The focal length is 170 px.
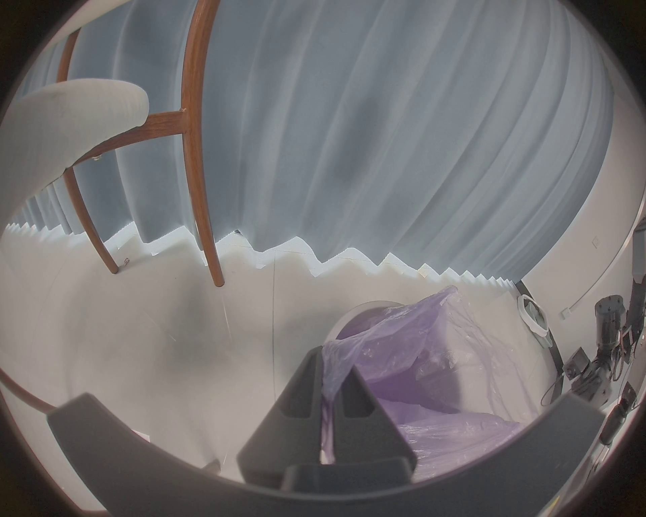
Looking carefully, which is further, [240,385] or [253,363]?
[253,363]

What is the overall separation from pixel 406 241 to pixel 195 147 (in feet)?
2.339

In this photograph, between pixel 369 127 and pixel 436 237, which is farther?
pixel 436 237

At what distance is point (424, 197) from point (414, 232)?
214mm

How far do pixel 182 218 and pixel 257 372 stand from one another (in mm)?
484

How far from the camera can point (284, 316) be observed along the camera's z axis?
433mm

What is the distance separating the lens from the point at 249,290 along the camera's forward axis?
1.475ft

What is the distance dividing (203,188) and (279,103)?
0.200 m

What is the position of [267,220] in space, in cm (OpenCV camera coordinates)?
(-13.9, -9.9, 43.1)

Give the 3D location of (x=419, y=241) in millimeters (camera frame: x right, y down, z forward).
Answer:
(384, -70, 638)

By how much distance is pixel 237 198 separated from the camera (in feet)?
1.466

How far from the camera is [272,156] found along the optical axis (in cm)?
31.5

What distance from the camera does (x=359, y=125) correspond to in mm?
321

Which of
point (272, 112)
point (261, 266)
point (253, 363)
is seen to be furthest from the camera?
point (261, 266)

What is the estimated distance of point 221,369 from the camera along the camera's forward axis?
0.979ft

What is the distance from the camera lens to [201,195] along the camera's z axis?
0.244 meters

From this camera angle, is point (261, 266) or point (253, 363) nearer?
point (253, 363)

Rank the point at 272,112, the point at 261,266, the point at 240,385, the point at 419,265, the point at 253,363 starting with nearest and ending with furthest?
the point at 272,112
the point at 240,385
the point at 253,363
the point at 261,266
the point at 419,265

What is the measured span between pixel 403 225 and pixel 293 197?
34.5cm

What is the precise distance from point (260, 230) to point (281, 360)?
327 mm

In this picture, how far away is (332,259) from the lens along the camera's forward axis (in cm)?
64.1

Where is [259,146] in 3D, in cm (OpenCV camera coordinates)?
(-13.0, -23.3, 31.1)

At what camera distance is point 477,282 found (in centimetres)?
92.0
